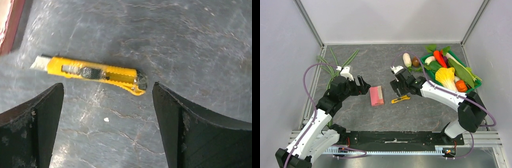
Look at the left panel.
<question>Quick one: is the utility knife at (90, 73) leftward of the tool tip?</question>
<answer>Yes</answer>
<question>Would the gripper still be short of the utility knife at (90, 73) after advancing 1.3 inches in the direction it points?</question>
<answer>Yes</answer>
